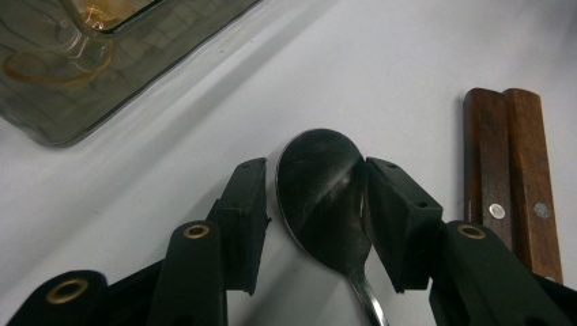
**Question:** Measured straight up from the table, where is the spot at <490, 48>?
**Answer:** 0.0 inches

